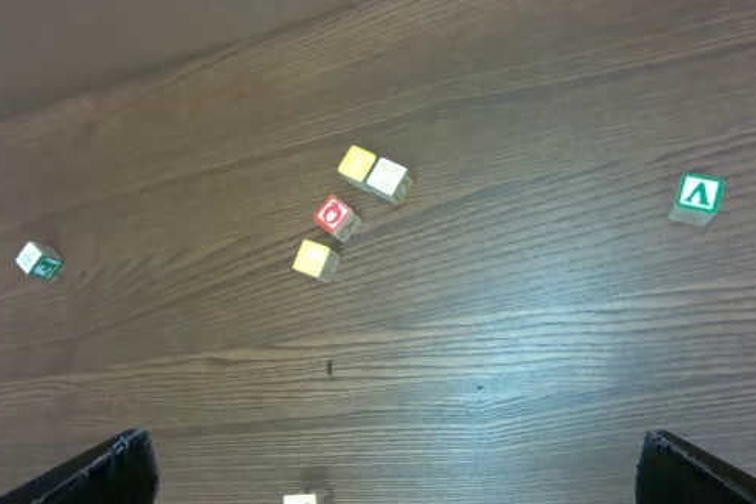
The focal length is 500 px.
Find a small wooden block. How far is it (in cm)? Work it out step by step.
Location: (317, 260)
Edge pixels: (299, 253), (337, 268)
Apparent span = √((337 - 299)² + (268 - 253)²) = 41 px
True span ≈ 3.9 cm
Depth = focal length · true span / apparent span = 500 · 3.9 / 41 = 47.6 cm
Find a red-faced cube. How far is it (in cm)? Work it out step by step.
Location: (338, 220)
Edge pixels: (321, 205), (353, 231)
Apparent span = √((353 - 321)² + (231 - 205)²) = 41 px
True span ≈ 4.0 cm
Depth = focal length · true span / apparent span = 500 · 4.0 / 41 = 48.8 cm
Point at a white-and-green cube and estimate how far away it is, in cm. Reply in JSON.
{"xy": [37, 260], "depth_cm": 57.5}
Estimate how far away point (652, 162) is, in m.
0.43
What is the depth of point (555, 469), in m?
0.40
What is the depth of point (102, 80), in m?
0.66
